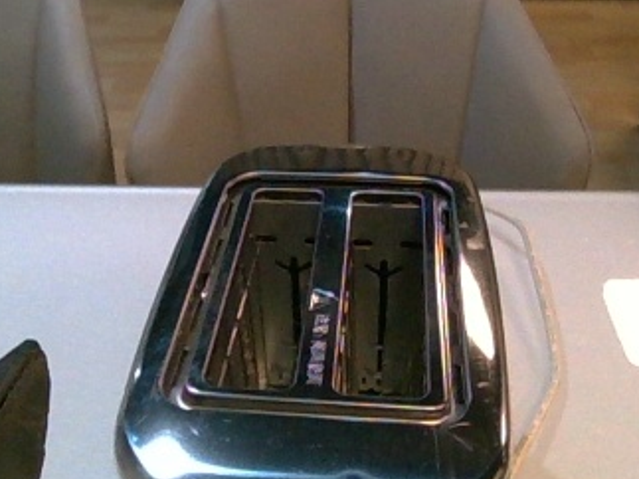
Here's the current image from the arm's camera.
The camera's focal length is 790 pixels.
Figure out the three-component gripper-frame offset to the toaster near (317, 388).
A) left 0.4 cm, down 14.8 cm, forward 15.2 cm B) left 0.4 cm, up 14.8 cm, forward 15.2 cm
A
